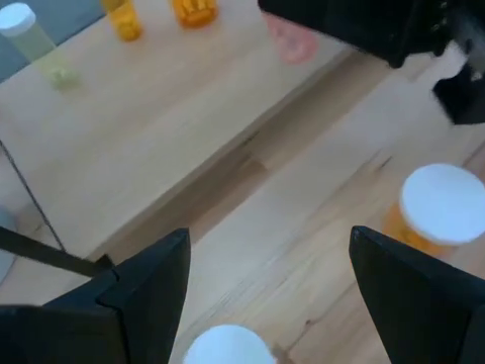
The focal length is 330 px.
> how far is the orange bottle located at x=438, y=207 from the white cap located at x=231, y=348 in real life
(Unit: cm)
12.9 centimetres.
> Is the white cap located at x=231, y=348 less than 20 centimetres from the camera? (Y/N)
Y.
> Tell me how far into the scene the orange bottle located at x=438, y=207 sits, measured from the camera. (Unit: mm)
173 millimetres.
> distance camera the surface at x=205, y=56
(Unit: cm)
27.3 centimetres.
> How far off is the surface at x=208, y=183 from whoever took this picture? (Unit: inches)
10.7 inches.
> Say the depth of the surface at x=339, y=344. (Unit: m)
0.208 metres.
